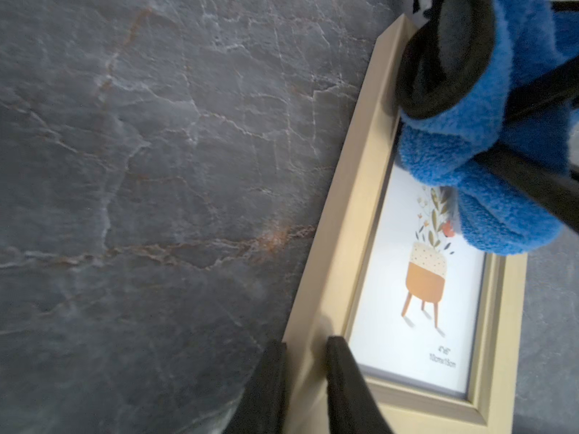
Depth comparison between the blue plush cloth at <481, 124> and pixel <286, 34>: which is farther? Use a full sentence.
Comparing the blue plush cloth at <481, 124> with pixel <286, 34>, the object at greater depth is pixel <286, 34>.
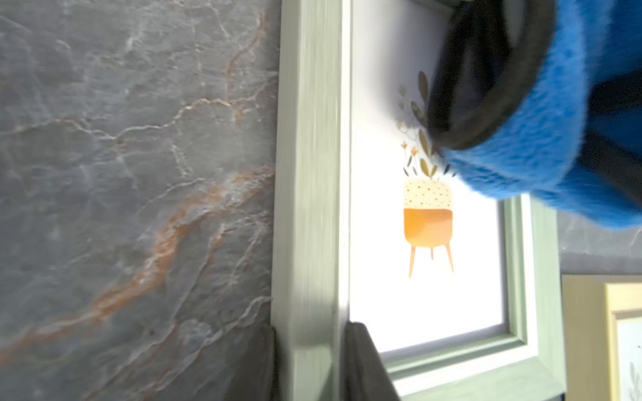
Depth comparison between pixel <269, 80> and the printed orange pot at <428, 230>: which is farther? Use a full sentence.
Comparing pixel <269, 80> with the printed orange pot at <428, 230>, the object at greater depth is the printed orange pot at <428, 230>.
